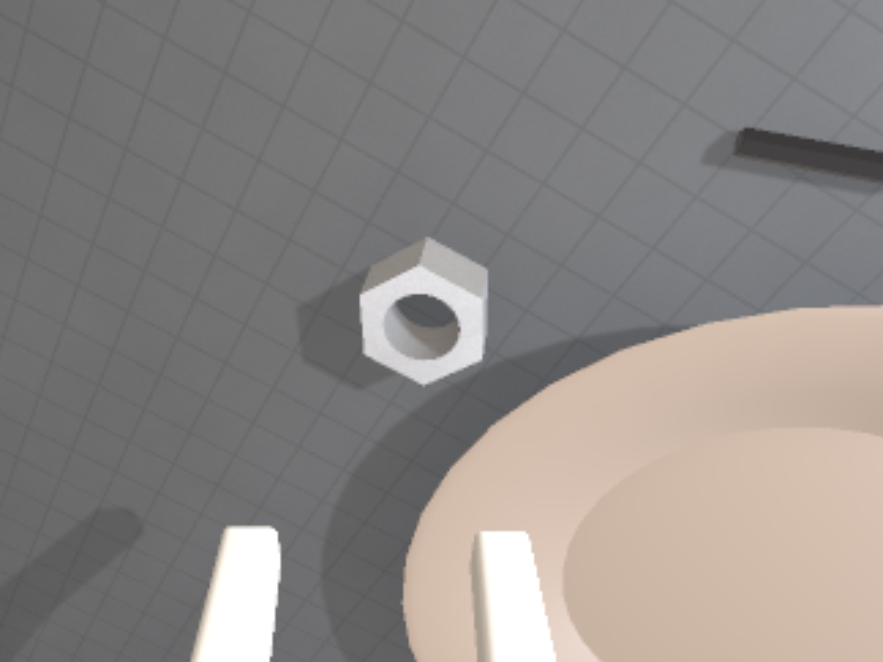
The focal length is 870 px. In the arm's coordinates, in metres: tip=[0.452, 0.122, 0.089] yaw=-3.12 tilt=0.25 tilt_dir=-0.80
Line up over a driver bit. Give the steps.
Driver bit: pixel (827, 156)
Going straight down, the gripper lands at: (437, 300)
Gap right in the image ≈ 0.070 m
Gap up in the image ≈ 0.042 m
Image right, in the arm's axes = (cos(yaw), sin(yaw)) = (cos(-3.12), sin(-3.12)) = (-1.000, -0.022)
Image up, in the arm's axes = (-sin(yaw), cos(yaw)) = (0.022, -1.000)
Move = gap right × image right + gap up × image up = 0.070 × (-1.000, -0.022) + 0.042 × (0.022, -1.000) = (-0.069, -0.044) m
Target = tip + move = (0.452, 0.122) + (-0.069, -0.044) = (0.383, 0.078) m
Length of the move = √((-0.069)² + (-0.044)²) = 0.082 m
Lined up to begin with (within 0.02 m)? 0.082 ≥ 0.02, so no
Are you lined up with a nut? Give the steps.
Nut: pixel (418, 341)
Going straight down, the gripper lands at: (437, 300)
Gap right in the image ≈ -0.003 m
Gap up in the image ≈ -0.007 m
Image right, in the arm's axes = (cos(yaw), sin(yaw)) = (cos(-3.12), sin(-3.12)) = (-1.000, -0.022)
Image up, in the arm's axes = (-sin(yaw), cos(yaw)) = (0.022, -1.000)
Move = gap right × image right + gap up × image up = -0.003 × (-1.000, -0.022) + (-0.007) × (0.022, -1.000) = (0.003, 0.007) m
Target = tip + move = (0.452, 0.122) + (0.003, 0.007) = (0.455, 0.129) m
Length of the move = √(0.003² + 0.007²) = 0.008 m
Lined up (within 0.02 m)? 0.008 < 0.02, so yes
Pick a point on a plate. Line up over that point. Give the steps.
Plate: pixel (791, 576)
Going straight down, the gripper lands at: (437, 300)
Gap right in the image ≈ 0.093 m
Gap up in the image ≈ -0.066 m
Image right, in the arm's axes = (cos(yaw), sin(yaw)) = (cos(-3.12), sin(-3.12)) = (-1.000, -0.022)
Image up, in the arm's axes = (-sin(yaw), cos(yaw)) = (0.022, -1.000)
Move = gap right × image right + gap up × image up = 0.093 × (-1.000, -0.022) + (-0.066) × (0.022, -1.000) = (-0.094, 0.064) m
Target = tip + move = (0.452, 0.122) + (-0.094, 0.064) = (0.358, 0.186) m
Length of the move = √((-0.094)² + 0.064²) = 0.114 m
Lined up to begin with (within 0.02 m)? 0.114 ≥ 0.02, so no
